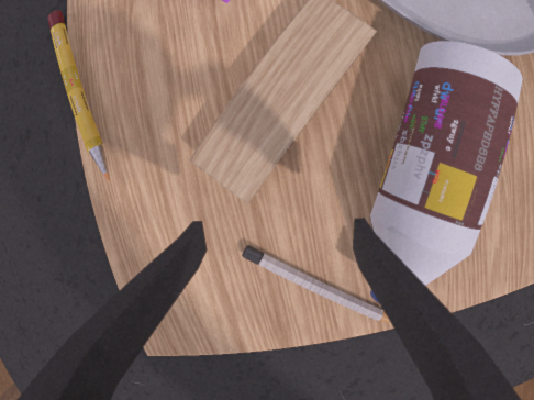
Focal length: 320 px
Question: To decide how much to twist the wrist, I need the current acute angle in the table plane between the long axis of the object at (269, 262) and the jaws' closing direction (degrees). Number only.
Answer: 30

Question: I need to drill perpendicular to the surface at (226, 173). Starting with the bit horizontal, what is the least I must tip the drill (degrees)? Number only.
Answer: 90

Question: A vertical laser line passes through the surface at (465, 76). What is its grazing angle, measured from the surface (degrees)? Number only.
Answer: 62

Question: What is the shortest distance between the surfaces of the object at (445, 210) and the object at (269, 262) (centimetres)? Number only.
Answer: 2

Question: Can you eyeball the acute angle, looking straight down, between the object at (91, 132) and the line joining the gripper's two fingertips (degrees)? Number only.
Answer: 66

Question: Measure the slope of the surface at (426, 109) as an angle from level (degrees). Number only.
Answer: 57

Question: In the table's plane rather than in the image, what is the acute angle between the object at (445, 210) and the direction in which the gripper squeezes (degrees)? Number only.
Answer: 72

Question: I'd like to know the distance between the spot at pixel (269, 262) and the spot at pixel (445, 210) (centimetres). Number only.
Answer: 11

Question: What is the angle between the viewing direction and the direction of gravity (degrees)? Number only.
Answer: 13

